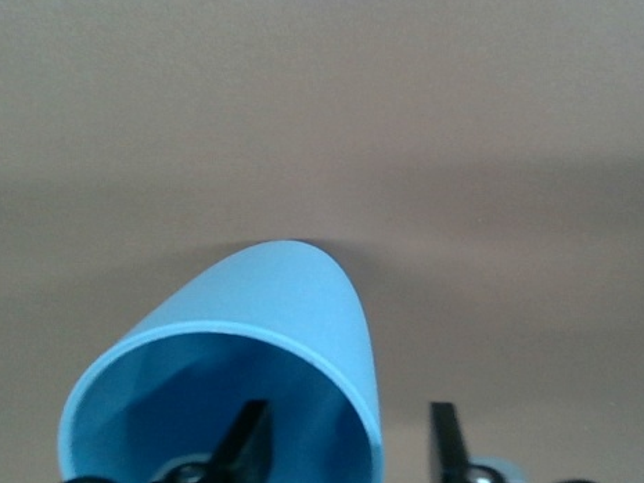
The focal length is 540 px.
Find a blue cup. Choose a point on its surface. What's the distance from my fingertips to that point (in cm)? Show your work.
Where the fingertips would meet: pixel (353, 432), depth ≈ 16.4 cm
Blue cup: pixel (269, 325), depth ≈ 12.0 cm
Forward = object depth − fingertip depth = 12.0 − 16.4 = -4.4 cm
Right of the fingertips ≈ -1.6 cm
Down from the fingertips ≈ -4.0 cm
Distance = √(forward² + right² + down²) = √((-4.4)² + (-1.6)² + (-4.0)²) = 6.2 cm
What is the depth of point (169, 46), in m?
0.200
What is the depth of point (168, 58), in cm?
20.1
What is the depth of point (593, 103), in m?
0.209
